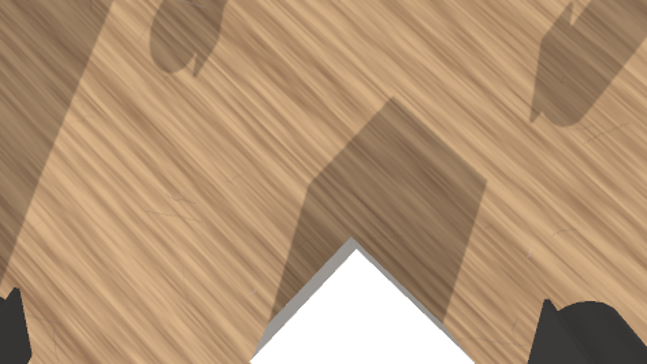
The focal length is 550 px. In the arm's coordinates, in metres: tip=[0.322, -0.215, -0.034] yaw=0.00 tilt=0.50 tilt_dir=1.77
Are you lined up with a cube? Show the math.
Cube: pixel (359, 356)
Going straight down, the gripper lands at: (298, 280)
Offset right in the image ~ 0.013 m
Offset up in the image ~ -0.009 m
Image right, in the arm's axes = (cos(yaw), sin(yaw)) = (cos(0.00), sin(0.00)) = (1.000, 0.000)
Image up, in the arm's axes = (-sin(yaw), cos(yaw)) = (0.000, 1.000)
Move = offset right * image right + offset up * image up = 0.013 * (1.000, 0.000) + (-0.009) * (0.000, 1.000) = (0.013, -0.009) m
Target = tip + move = (0.322, -0.215) + (0.013, -0.009) = (0.335, -0.224) m
Length of the move = sqrt(0.013**2 + (-0.009)**2) = 0.016 m
Lined up (within 0.02 m)? 0.016 < 0.02, so yes
